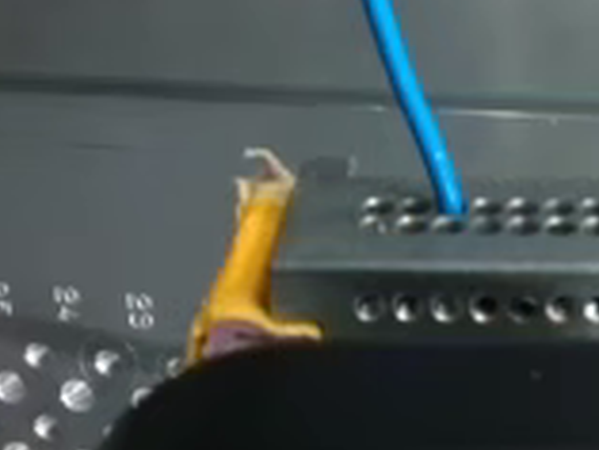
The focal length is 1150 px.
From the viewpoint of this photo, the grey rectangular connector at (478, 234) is 11.2 centimetres away.
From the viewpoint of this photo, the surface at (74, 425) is 30.8 centimetres away.
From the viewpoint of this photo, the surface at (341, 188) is 12.3 centimetres away.
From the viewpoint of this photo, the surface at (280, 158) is 26.2 centimetres away.
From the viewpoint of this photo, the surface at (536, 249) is 10.8 centimetres away.
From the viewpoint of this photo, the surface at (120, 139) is 27.9 centimetres away.
